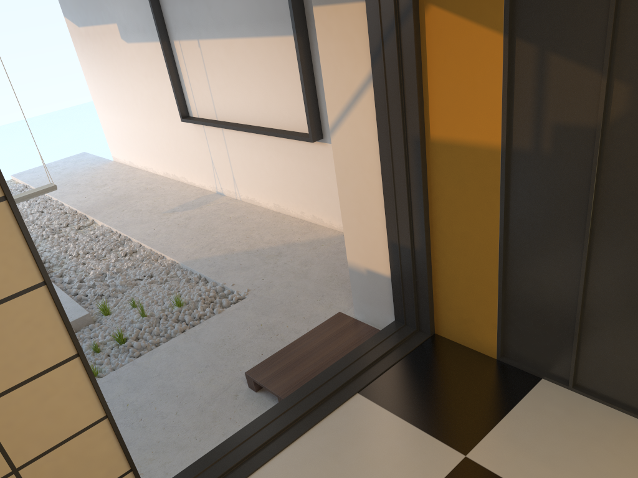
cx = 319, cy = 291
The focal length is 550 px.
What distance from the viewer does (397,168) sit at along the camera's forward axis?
98.2 inches

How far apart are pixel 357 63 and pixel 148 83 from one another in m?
4.01

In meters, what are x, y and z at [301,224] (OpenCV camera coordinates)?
(-0.15, -0.57, 4.69)

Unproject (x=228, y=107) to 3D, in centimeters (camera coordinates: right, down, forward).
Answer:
(-80, -161, 483)

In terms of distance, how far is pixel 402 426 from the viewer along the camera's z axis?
2349 millimetres

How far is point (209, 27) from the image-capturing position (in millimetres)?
4512

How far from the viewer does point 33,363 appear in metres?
1.62

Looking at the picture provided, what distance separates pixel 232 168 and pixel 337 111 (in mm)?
2765

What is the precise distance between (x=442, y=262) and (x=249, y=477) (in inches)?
51.2

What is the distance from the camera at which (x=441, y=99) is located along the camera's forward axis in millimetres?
2214

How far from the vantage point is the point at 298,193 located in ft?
15.2

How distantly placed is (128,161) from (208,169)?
204 cm

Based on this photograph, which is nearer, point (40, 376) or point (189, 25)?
point (40, 376)

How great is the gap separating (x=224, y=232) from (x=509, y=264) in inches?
117

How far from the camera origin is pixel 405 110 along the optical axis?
2328mm

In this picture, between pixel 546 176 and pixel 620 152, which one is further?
pixel 546 176

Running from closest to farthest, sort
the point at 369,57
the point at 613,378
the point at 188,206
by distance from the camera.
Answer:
the point at 613,378, the point at 369,57, the point at 188,206

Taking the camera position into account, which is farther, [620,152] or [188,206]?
[188,206]

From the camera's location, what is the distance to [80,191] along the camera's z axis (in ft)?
21.3

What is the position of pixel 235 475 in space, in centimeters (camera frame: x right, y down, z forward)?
(-34, 75, 224)

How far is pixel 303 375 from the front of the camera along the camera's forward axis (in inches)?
110

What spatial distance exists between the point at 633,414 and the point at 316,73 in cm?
291

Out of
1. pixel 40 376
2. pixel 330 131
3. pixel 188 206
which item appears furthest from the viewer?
pixel 188 206
